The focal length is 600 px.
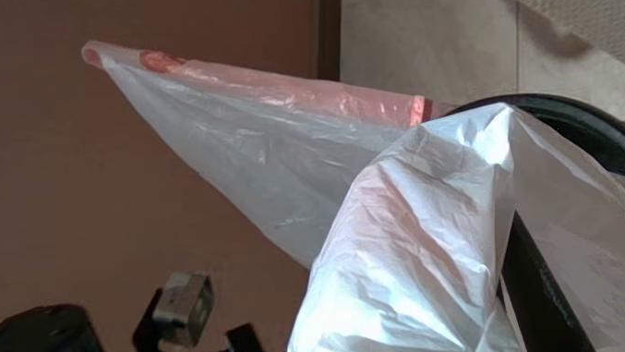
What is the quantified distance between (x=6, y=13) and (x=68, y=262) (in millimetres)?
247

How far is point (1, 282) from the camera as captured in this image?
60.9 centimetres

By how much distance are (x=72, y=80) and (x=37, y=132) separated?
0.210 ft

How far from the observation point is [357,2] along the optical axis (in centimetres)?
88.4

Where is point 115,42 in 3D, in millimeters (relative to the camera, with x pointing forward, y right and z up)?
(689, -207, 142)

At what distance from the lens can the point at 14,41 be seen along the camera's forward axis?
0.629 meters

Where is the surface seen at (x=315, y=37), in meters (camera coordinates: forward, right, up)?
(0.867, 0.007, 0.195)

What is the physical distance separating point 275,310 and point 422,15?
1.418 ft

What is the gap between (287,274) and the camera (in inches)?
31.66

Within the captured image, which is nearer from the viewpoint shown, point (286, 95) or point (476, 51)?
point (286, 95)

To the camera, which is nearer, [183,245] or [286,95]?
[286,95]

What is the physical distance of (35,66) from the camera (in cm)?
63.9

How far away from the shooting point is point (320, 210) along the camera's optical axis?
1.924ft

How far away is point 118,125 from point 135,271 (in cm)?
15.9

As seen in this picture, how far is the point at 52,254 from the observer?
25.07 inches

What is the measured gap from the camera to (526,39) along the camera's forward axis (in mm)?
648

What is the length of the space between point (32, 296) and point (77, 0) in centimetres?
30.2

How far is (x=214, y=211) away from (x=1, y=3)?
11.57 inches

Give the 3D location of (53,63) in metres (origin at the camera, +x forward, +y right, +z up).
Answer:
(0.648, -0.254, 0.111)

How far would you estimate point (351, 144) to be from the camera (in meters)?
0.509
